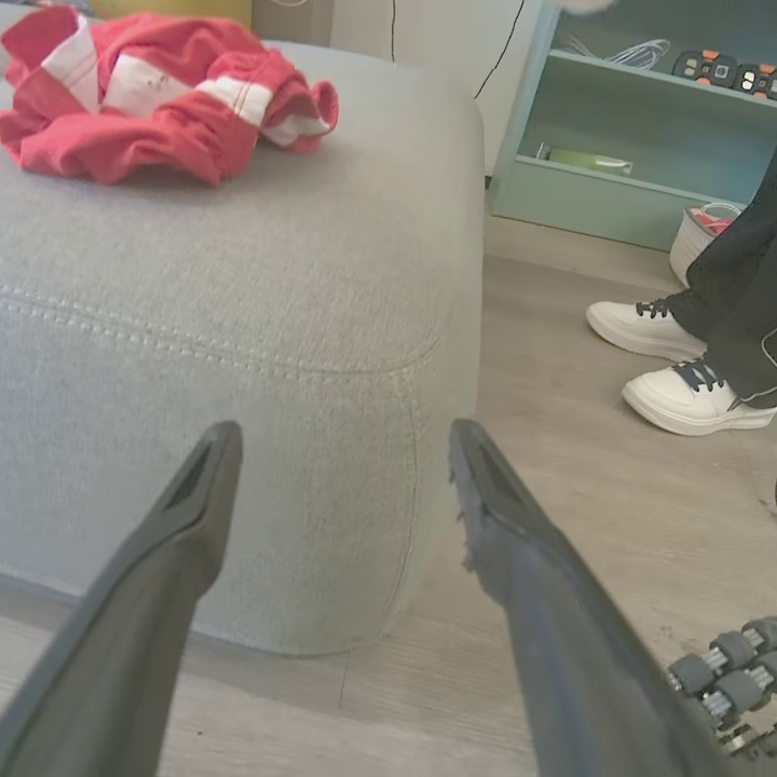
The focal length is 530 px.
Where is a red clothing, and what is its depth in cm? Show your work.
Pixel: (145, 87)
Edge pixels: (15, 89), (337, 114)
Span in the image = √((337 − 15)² + (114 − 89)²) = 323 px
True span ≈ 21.1 cm
Depth = focal length × true span ÷ span in the image = 530 × 21.1 ÷ 323 = 34.6 cm
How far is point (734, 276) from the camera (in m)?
0.846
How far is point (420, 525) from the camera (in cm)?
31.3
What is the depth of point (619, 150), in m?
1.471
